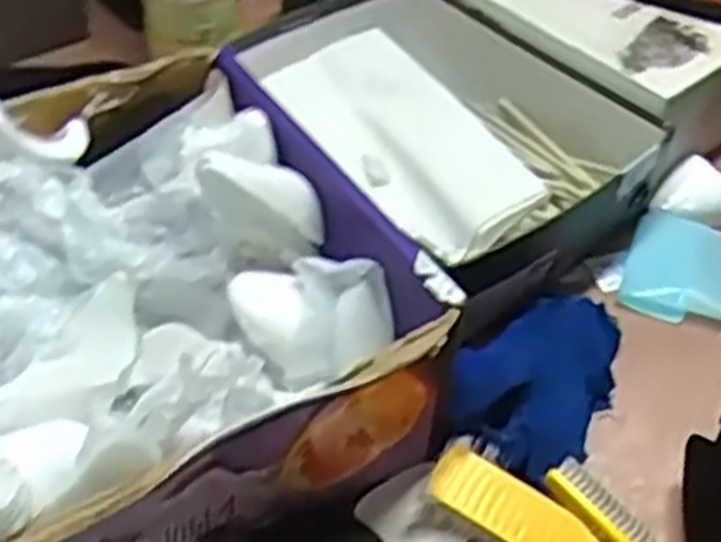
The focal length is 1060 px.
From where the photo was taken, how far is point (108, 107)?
737mm

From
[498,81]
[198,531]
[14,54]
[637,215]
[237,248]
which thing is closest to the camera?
[198,531]

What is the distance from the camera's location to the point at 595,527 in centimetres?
63.1

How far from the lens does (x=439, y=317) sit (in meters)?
0.596

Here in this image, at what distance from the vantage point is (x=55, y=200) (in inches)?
26.63

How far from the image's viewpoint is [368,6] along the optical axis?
92.0cm

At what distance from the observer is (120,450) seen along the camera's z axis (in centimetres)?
52.2

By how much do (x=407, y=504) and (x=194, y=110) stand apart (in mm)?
301

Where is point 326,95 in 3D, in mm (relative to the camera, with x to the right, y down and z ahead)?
(-28, -145, 885)

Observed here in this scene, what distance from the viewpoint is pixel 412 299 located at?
24.36 inches

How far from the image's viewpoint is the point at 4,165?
67.4 centimetres

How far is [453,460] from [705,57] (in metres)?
0.409

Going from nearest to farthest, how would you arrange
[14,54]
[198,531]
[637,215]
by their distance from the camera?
[198,531]
[637,215]
[14,54]

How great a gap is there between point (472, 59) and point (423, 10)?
0.060m

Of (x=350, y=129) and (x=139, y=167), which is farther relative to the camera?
(x=350, y=129)

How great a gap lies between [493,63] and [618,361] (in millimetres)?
291

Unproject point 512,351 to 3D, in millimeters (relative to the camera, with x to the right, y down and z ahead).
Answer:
(100, 53, 697)

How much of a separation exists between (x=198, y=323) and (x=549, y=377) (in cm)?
23.3

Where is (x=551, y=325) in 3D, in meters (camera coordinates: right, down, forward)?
(0.130, 0.037, 0.716)

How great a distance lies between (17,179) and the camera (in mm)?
676

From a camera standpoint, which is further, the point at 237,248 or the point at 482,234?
the point at 482,234

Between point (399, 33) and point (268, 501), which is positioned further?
point (399, 33)

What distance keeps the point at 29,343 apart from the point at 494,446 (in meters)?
0.283
